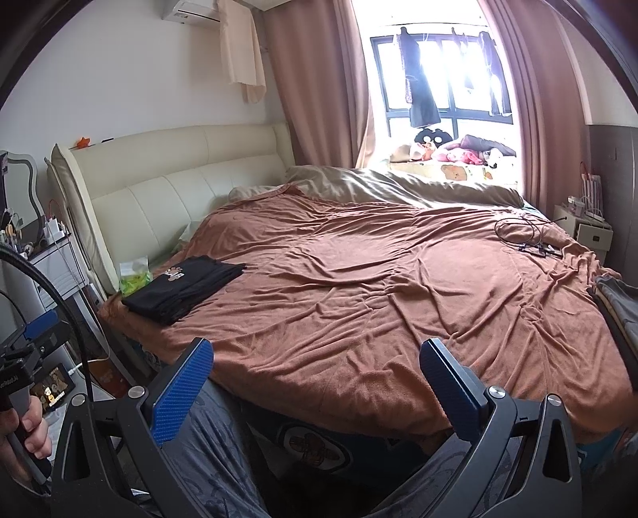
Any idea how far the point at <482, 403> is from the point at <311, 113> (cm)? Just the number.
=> 195.2
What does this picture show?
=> A bedroom with a large unmade bed, a bright window with clothes hanging in front of it, and gripper jaws in the foreground.
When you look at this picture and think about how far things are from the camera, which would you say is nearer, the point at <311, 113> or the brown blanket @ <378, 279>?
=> brown blanket @ <378, 279>
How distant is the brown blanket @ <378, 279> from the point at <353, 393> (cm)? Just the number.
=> 29.5
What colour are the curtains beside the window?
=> Dusty pink
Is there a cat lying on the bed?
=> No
